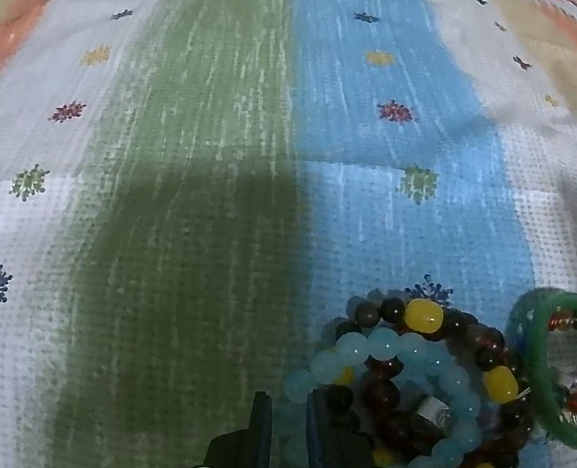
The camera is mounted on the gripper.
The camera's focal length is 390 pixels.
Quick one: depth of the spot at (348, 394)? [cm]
The spot at (348, 394) sits about 12.7 cm away.

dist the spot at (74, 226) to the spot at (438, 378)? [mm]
Around 162 mm.

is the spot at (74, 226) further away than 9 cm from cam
Yes.

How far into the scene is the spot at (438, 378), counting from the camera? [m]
Maybe 0.127 m.

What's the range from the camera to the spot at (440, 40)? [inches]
It's roughly 10.5 in from the lens.

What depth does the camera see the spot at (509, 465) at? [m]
It's about 0.107 m away.

